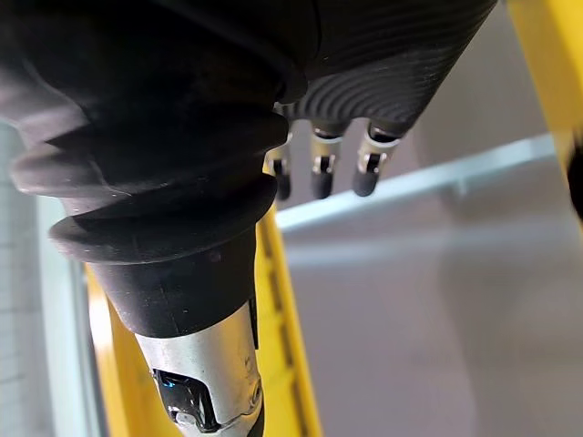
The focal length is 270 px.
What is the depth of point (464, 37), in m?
0.068
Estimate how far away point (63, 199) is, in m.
0.060
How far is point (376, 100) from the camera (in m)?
0.087
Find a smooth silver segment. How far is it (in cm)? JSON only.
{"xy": [322, 146], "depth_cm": 16.5}
